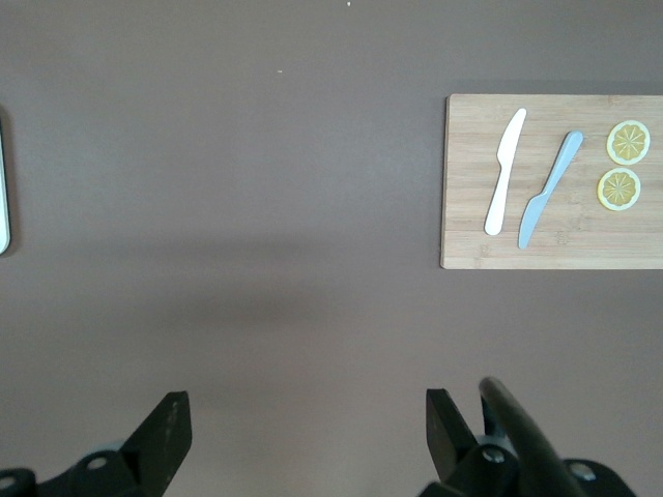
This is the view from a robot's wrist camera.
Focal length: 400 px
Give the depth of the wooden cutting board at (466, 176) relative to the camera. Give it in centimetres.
About 54.7 cm from the camera.
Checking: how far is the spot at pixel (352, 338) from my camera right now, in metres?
I'd say 0.590 m.
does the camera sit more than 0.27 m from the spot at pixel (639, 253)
yes
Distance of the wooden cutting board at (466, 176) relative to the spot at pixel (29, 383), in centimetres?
Looks like 71.0 cm.
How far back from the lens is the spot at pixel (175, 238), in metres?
Roughly 0.571 m from the viewpoint.
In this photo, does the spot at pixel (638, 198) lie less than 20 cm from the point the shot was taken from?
no
